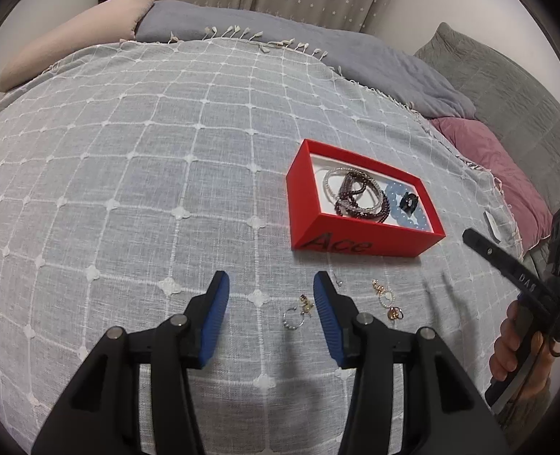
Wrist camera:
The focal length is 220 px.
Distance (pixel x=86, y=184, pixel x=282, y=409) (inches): 11.1
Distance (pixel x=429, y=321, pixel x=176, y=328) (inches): 10.6
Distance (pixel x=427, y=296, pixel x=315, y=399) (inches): 7.2
